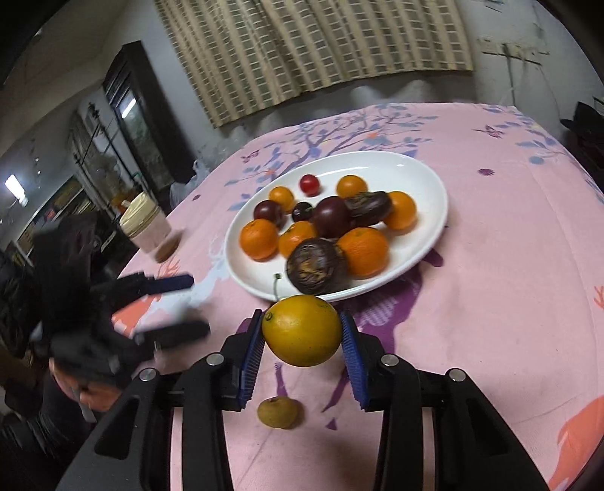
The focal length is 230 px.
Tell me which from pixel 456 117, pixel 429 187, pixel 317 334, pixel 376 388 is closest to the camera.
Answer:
pixel 376 388

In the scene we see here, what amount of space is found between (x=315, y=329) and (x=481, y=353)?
0.12 meters

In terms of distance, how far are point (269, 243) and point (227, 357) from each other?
174 millimetres

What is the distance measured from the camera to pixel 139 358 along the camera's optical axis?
4.06 inches

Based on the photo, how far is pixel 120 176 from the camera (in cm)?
174.4

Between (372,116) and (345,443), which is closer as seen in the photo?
(345,443)

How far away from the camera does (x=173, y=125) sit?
128.4 centimetres

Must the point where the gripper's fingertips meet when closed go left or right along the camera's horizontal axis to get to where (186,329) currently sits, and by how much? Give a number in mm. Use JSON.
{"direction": "left", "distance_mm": 79}

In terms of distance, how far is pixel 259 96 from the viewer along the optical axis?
902 millimetres

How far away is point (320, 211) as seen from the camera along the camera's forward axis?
20.5 centimetres

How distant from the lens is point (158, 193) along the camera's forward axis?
168.3cm

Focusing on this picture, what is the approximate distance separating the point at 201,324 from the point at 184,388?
8.5 cm

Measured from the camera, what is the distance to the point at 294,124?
3.642 ft

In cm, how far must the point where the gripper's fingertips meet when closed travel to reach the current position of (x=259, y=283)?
10.8

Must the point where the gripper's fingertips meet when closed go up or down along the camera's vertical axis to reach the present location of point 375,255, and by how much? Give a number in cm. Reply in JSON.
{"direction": "up", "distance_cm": 3.8}

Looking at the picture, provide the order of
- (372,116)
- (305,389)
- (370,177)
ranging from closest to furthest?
(305,389)
(370,177)
(372,116)

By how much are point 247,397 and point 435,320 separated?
141 millimetres

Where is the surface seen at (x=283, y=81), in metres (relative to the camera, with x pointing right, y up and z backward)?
(-0.086, 0.748, -0.779)

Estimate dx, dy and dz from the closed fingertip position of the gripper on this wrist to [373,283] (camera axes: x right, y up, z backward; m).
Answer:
(0.047, 0.019, -0.023)

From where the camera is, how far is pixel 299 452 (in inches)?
4.52

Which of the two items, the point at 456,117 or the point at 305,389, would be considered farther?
the point at 456,117

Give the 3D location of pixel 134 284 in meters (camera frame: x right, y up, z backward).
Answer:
(-0.165, -0.026, -0.183)

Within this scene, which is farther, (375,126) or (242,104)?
(242,104)

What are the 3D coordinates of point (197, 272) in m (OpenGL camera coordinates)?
(-0.150, -0.021, -0.308)

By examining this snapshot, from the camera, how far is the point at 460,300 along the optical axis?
0.15 meters

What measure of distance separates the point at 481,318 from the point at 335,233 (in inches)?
5.59

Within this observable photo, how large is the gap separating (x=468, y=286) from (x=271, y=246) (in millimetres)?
195
